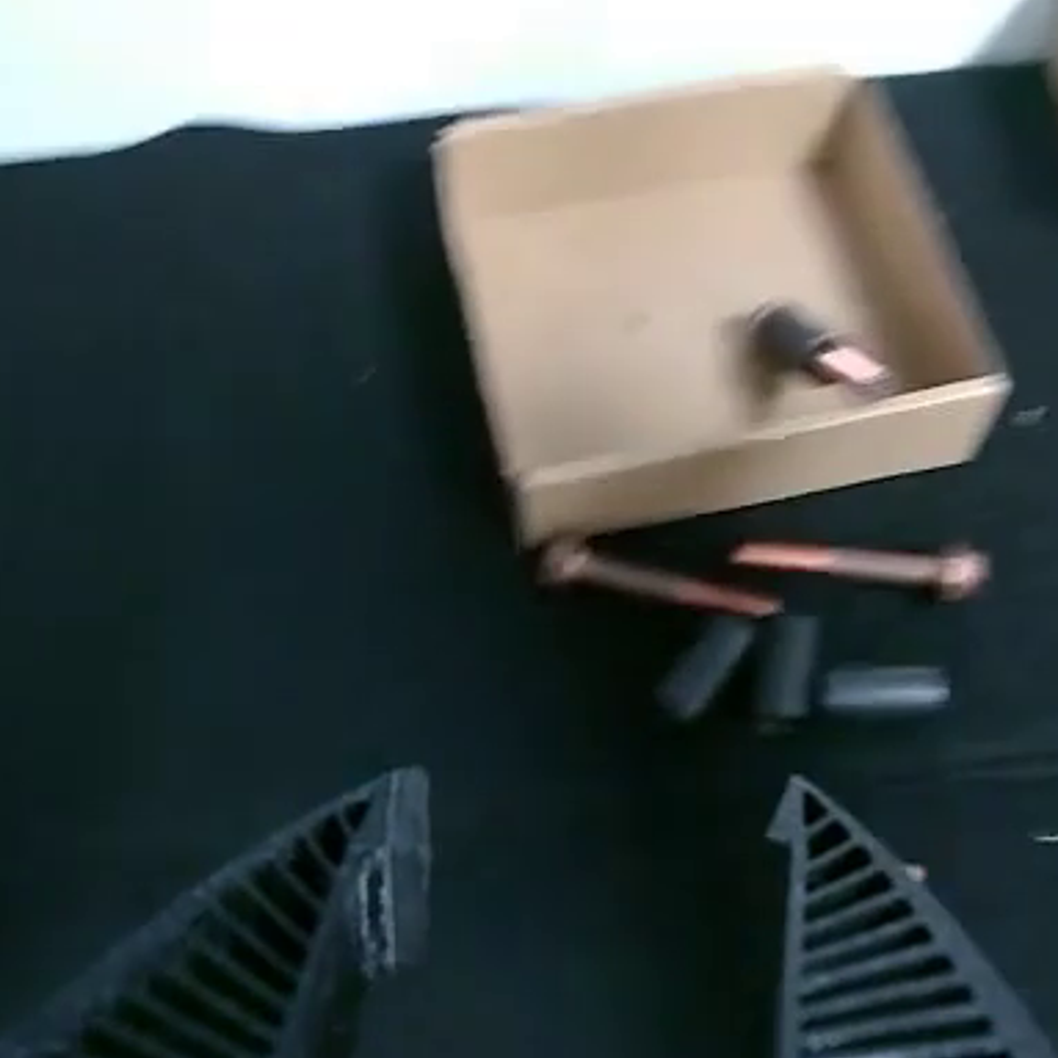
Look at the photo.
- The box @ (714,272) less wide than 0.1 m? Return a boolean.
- false
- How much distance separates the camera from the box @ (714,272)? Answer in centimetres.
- Its depth is about 45.2 cm.
